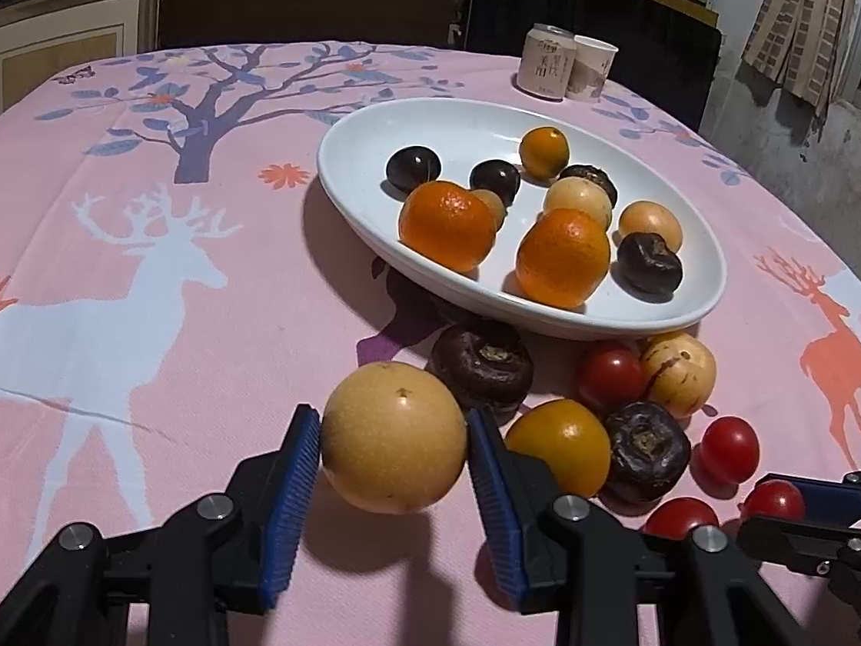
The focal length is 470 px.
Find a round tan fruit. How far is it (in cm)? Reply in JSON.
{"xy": [395, 438], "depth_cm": 10.6}
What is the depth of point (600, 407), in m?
0.18
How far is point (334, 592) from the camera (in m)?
0.12
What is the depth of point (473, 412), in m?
0.12
